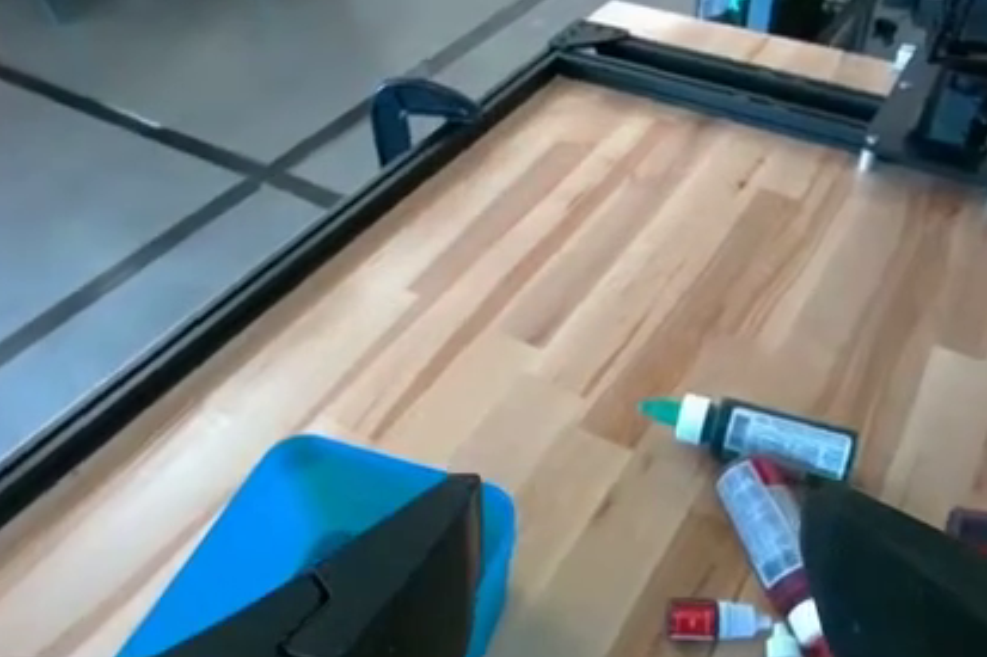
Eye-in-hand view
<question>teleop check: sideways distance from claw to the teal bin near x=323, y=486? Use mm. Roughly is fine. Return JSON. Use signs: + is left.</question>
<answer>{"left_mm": 131}</answer>
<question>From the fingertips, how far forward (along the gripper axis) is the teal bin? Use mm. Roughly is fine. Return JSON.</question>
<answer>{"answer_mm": 221}</answer>
